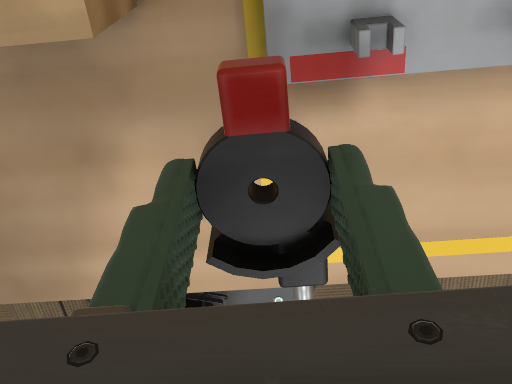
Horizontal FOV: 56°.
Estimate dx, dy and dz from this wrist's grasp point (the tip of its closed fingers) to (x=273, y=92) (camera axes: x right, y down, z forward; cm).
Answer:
(0.2, -2.4, -2.6)

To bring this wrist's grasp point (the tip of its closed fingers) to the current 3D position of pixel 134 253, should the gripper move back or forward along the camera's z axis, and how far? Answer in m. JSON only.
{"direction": "back", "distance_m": 0.049}

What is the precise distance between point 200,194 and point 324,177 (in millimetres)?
40

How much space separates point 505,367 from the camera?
6.2cm

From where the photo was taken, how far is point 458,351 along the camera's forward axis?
65 mm

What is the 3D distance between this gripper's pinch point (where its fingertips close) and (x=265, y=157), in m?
0.017

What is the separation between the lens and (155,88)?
0.855ft

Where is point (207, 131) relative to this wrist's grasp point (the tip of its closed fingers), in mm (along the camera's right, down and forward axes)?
(-30, -29, 109)

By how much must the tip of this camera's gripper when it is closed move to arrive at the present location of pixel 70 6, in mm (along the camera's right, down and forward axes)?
(-69, -62, 10)

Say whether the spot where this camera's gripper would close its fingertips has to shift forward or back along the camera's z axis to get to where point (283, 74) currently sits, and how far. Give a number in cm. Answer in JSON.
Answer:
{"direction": "back", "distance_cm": 2.8}

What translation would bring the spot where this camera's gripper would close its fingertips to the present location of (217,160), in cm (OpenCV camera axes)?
(-1.4, -0.5, -1.5)

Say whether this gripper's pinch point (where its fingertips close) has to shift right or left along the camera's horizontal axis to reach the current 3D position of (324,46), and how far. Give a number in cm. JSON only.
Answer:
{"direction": "right", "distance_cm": 3.1}

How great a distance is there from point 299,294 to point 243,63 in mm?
88

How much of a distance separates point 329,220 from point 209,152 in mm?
47

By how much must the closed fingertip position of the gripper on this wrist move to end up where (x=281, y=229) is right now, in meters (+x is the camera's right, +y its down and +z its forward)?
(0.006, 0.017, -0.002)

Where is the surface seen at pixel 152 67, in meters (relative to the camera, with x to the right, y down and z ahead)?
(-0.055, -0.066, 0.255)

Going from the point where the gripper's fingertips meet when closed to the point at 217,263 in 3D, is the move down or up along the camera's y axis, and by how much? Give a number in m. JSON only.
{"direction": "down", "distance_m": 0.028}

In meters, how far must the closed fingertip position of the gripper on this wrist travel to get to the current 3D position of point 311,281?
0.042

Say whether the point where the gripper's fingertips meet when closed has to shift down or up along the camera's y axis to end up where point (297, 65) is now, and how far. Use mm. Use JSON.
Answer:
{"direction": "up", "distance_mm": 57}

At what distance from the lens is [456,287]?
1.338 m
